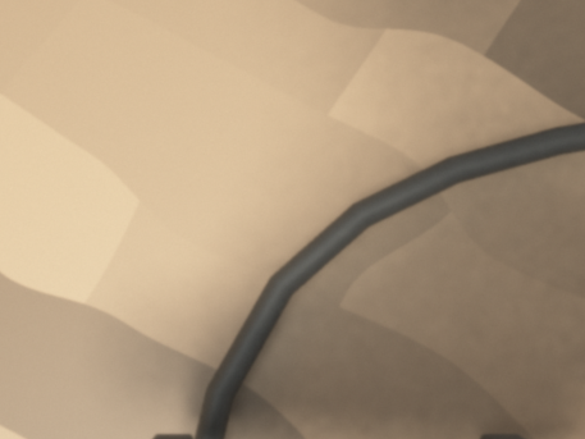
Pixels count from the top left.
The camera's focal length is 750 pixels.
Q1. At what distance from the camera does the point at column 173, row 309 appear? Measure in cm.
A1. 15.4 cm

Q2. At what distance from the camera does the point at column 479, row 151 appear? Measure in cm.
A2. 15.1 cm

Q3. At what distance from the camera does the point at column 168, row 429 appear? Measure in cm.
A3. 14.9 cm

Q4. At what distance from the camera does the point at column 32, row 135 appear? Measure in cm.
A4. 16.5 cm

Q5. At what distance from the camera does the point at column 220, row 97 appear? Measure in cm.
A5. 16.3 cm

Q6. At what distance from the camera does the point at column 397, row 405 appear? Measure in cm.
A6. 14.7 cm

